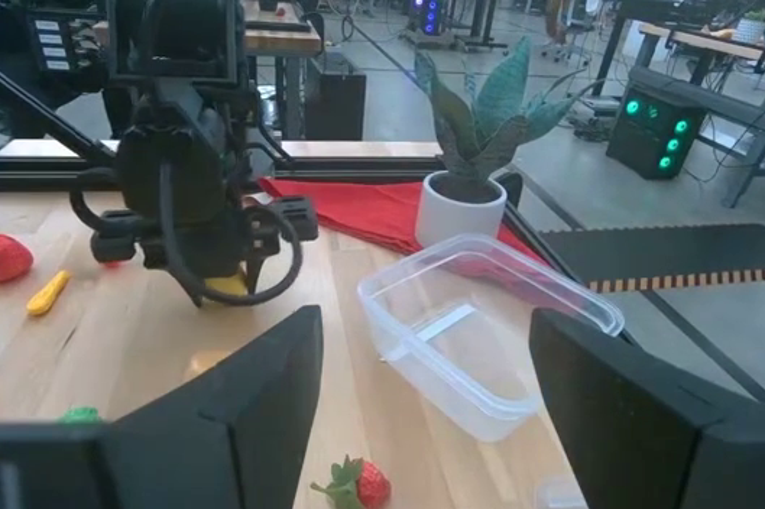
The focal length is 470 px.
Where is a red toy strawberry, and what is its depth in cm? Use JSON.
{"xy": [2, 258], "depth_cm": 43.9}
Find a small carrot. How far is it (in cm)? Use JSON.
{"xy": [39, 304], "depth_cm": 42.0}
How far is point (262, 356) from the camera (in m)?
0.079
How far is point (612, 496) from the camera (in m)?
0.074
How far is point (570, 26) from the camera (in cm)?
506.4
